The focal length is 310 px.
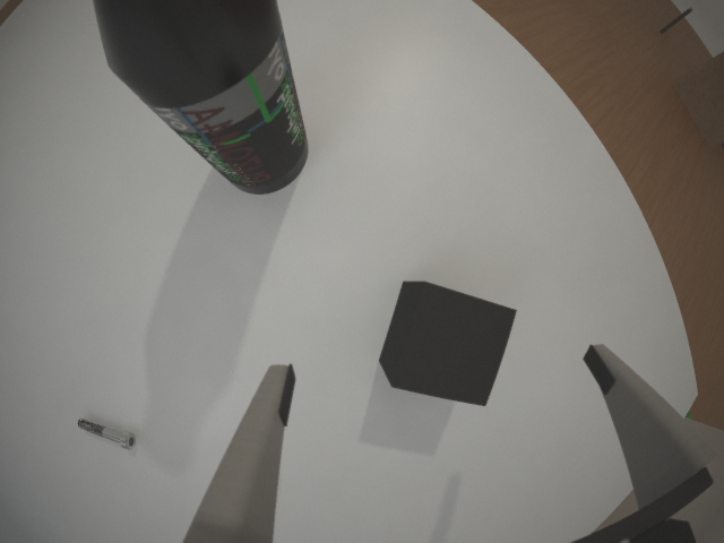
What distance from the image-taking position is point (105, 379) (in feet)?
0.495

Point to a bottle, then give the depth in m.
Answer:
(214, 82), 0.063 m

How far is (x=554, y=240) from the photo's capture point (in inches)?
6.80

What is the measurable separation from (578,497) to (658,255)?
0.215m

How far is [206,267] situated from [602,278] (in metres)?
0.254

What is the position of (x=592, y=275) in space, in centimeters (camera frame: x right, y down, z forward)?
(15.7, 0.3, 17.4)

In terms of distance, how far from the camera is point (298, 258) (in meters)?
0.162

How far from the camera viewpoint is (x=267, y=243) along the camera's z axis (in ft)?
0.530

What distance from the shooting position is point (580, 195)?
0.576 feet

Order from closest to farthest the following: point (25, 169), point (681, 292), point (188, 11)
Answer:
point (188, 11) < point (25, 169) < point (681, 292)

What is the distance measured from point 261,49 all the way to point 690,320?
2.005m

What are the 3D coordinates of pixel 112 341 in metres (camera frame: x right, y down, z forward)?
(-0.159, 0.044, 0.153)

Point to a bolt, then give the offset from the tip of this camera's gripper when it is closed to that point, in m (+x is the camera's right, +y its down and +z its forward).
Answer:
(110, 433), offset (-0.194, 0.080, 0.057)

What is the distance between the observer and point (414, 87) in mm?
170

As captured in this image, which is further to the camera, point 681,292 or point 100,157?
point 681,292

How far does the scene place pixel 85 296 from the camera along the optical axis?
0.498 ft

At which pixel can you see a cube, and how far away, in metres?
(445,343), 0.121 metres

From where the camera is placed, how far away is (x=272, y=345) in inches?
6.29

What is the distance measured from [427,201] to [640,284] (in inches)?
7.46

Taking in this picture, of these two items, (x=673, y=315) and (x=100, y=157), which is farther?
(x=673, y=315)
